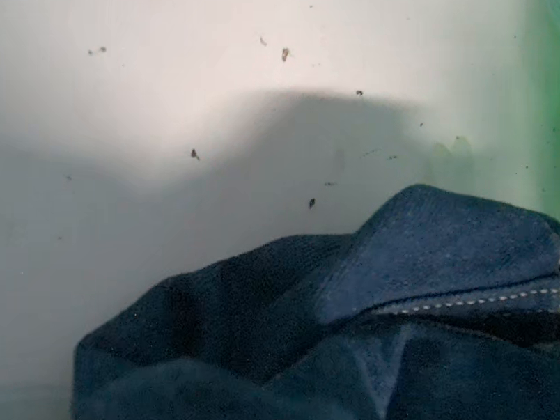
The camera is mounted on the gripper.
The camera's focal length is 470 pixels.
With the point at column 393, row 255 as zero, what's the depth of the point at column 559, row 71 (mm)? Digits only.
Answer: 189
How far is the point at column 172, row 214 to the point at column 70, row 260 (mm)? Digits only.
Answer: 27
Give the depth of the point at column 172, row 214 relative to the camera. In mm, please. Digits only.
Answer: 113
Looking at this photo, would you say the point at column 552, row 16 is nearer to the camera than the point at column 50, row 65? Yes or no?
Answer: No.
Compute the depth of the point at column 70, row 260 in camera coordinates. In mm, please. Digits only.
Answer: 95
